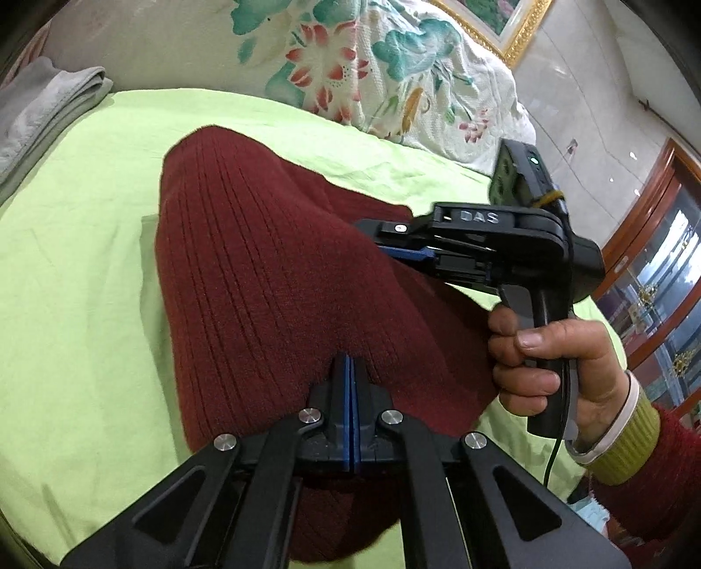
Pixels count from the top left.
Input: Ranking pixel (277, 339) and pixel (382, 89) by distance from the camera, which comes out farther?
Output: Pixel (382, 89).
Input: Give the 3D distance separating pixel (161, 454) and pixel (277, 339).
Output: Approximately 0.089 meters.
Input: Check which of pixel (417, 424) and pixel (492, 112) is farther from the camera.
Output: Pixel (492, 112).
Input: I want to know how far pixel (161, 454) is from the camera.
Output: Approximately 0.093 meters.
Input: Estimate depth: pixel (221, 410).
Output: Approximately 0.091 meters.
Input: Pixel (204, 386) to pixel (221, 410), how far?
Output: Approximately 0.012 meters.
Input: What distance is pixel (204, 386) from the camera at?
Output: Approximately 0.095 meters.
Input: how far is it pixel (382, 89) to pixel (492, 112)
Output: Approximately 0.401 meters.
